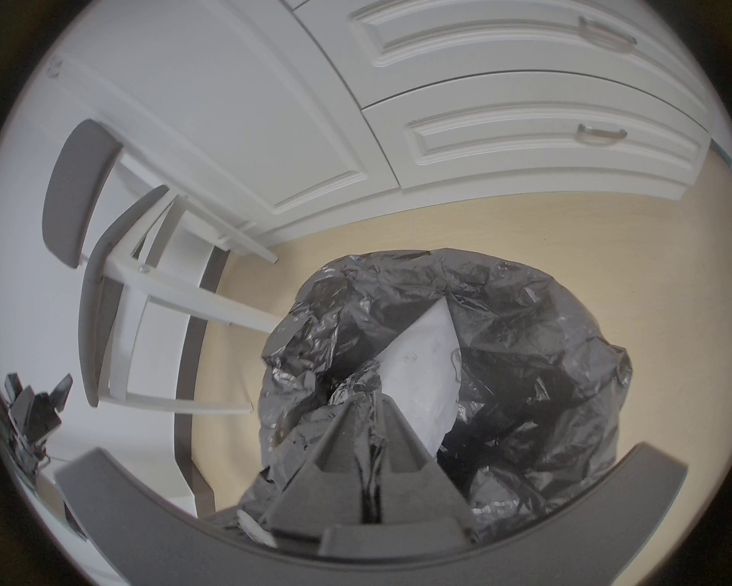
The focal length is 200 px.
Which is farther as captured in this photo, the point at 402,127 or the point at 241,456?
the point at 241,456

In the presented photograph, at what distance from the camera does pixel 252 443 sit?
45.3 centimetres

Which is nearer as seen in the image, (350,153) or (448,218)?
(350,153)

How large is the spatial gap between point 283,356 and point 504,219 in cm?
44.5

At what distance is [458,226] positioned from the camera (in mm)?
384

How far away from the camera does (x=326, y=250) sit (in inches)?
21.70

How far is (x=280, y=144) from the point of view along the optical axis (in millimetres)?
301

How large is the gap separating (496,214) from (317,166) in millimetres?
381

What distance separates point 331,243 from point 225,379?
62.7 centimetres

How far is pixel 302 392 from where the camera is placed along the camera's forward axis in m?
0.12

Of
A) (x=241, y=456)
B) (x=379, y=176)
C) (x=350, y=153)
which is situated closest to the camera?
(x=350, y=153)

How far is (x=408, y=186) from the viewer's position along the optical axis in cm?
37.7

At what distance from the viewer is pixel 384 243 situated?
462 millimetres

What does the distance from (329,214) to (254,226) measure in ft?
0.90

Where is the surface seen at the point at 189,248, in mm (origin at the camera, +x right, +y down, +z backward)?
(-872, -224, -756)

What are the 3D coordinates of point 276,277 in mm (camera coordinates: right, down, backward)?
(-299, -54, -629)

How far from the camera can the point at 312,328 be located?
0.442ft

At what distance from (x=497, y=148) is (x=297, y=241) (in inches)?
23.74

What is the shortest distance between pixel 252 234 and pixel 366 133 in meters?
0.53

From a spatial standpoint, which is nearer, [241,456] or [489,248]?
[489,248]

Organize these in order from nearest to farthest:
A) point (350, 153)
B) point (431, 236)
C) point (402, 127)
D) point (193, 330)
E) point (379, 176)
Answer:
1. point (402, 127)
2. point (350, 153)
3. point (379, 176)
4. point (431, 236)
5. point (193, 330)

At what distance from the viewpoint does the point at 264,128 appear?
0.864ft

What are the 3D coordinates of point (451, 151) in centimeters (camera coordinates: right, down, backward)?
(14.9, -24.8, -28.3)
